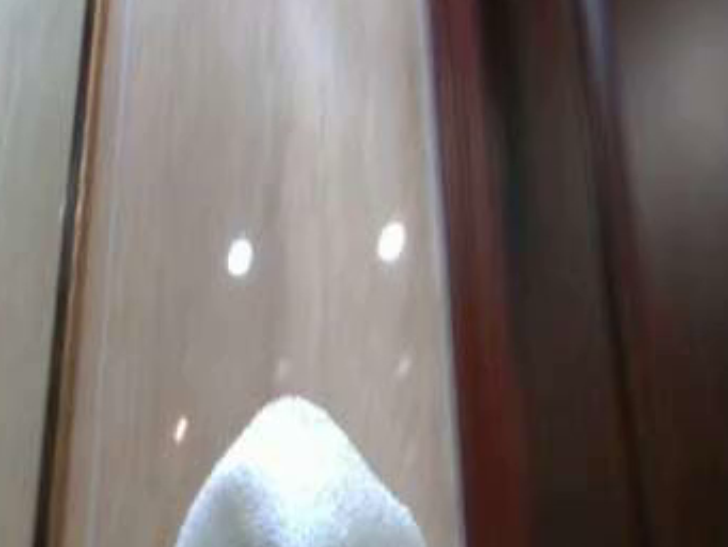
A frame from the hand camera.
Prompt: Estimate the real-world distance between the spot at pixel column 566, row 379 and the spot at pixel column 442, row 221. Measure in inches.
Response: 7.8 in.

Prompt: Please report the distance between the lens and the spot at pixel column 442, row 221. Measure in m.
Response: 0.779 m.

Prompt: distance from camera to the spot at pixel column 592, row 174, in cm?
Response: 90.8 cm.

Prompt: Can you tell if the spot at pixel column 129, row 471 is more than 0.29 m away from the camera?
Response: Yes.

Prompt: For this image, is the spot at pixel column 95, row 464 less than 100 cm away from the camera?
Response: Yes.

